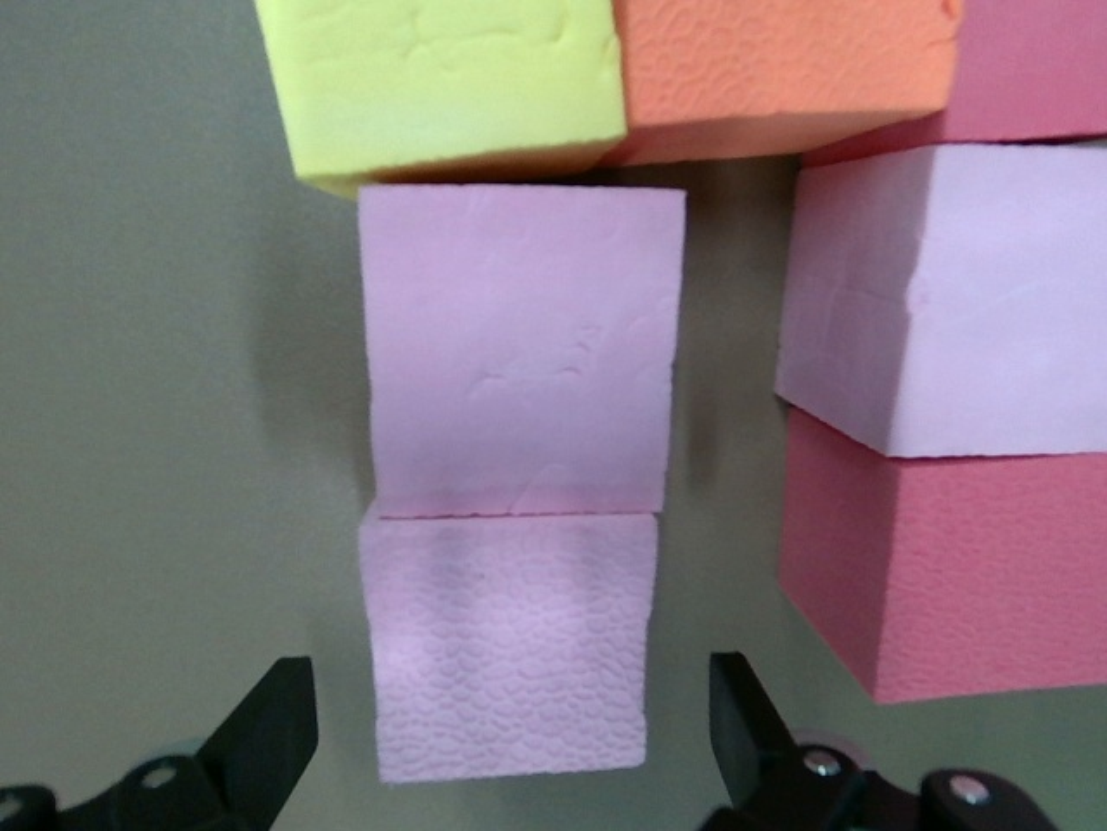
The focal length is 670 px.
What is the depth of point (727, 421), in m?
0.199
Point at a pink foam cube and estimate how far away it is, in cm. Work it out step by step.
Location: (521, 303)
Edge pixels: (522, 187), (522, 513)
Size in pixels = 513 - 187 = 326 px
Actual size ≈ 6.2 cm
Depth = focal length * actual size / size in pixels = 670 * 6.2 / 326 = 12.7 cm
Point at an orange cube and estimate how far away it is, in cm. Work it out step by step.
Location: (732, 78)
Edge pixels: (625, 82), (950, 82)
Size in pixels = 950 - 625 = 325 px
Actual size ≈ 5.8 cm
Depth = focal length * actual size / size in pixels = 670 * 5.8 / 325 = 12.0 cm
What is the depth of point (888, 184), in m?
0.137
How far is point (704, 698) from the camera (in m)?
0.224
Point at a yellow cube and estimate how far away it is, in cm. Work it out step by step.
Location: (398, 90)
Edge pixels: (279, 97), (621, 97)
Size in pixels = 621 - 279 = 342 px
Actual size ≈ 5.7 cm
Depth = focal length * actual size / size in pixels = 670 * 5.7 / 342 = 11.2 cm
